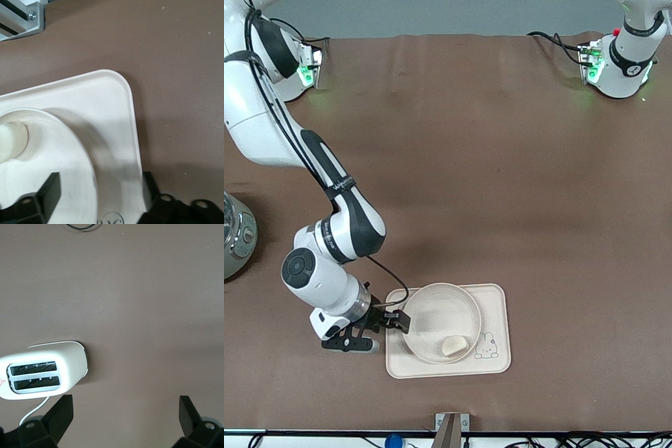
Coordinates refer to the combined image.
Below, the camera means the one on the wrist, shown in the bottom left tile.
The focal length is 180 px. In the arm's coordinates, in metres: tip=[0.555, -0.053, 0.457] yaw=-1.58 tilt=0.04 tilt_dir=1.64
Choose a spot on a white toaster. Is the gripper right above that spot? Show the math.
White toaster: at (38, 375)
Spot straight below the gripper: (140, 343)
Gap right in the image ≈ -0.287 m
Gap up in the image ≈ -0.072 m
Image right, in the arm's axes = (cos(yaw), sin(yaw)) = (cos(-1.58), sin(-1.58)) = (-0.009, -1.000)
Image up, in the arm's axes = (-sin(yaw), cos(yaw)) = (1.000, -0.009)
Move = gap right × image right + gap up × image up = -0.287 × (-0.009, -1.000) + (-0.072) × (1.000, -0.009) = (-0.069, 0.288) m
Goal = tip + move = (0.555, -0.053) + (-0.069, 0.288) = (0.486, 0.235) m
Length of the move = √((-0.069)² + 0.288²) = 0.296 m
Lined up (within 0.02 m)? 0.296 ≥ 0.02, so no
